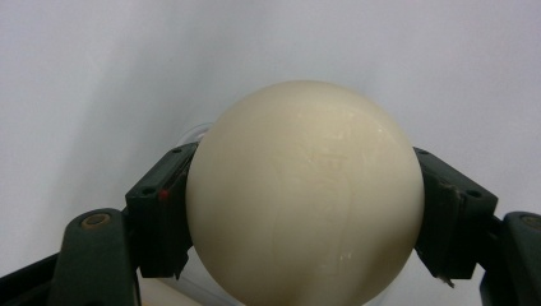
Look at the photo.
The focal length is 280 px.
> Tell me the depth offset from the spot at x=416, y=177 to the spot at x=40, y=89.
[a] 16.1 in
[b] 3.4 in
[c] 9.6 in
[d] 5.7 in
b
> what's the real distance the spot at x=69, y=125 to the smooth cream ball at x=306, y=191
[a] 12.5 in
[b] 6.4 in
b
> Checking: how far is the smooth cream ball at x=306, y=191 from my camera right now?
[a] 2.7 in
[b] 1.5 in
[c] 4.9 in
a
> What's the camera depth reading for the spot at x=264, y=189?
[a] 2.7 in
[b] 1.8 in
a
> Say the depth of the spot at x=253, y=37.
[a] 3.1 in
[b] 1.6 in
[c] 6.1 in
c
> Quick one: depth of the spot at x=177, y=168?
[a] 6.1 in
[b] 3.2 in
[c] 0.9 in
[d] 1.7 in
b
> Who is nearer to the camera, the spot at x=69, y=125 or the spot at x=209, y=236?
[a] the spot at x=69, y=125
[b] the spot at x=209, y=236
b
